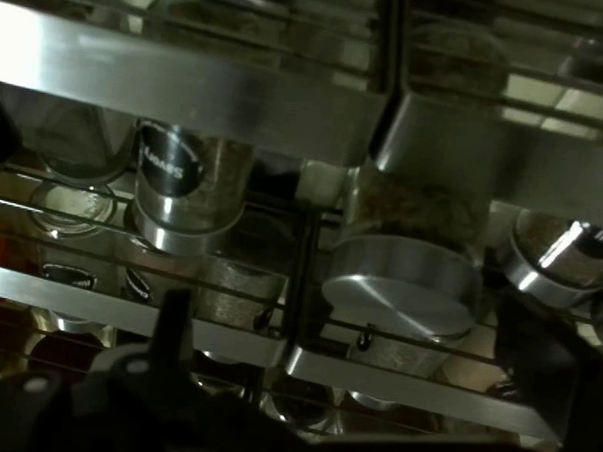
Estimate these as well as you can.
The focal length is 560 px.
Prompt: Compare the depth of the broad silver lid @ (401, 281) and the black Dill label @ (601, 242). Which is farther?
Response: the black Dill label

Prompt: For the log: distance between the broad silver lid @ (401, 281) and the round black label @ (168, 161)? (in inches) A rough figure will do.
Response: approximately 3in

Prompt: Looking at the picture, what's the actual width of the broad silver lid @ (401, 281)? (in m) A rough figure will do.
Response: approximately 0.04m

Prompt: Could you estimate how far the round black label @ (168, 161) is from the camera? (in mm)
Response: approximately 186mm

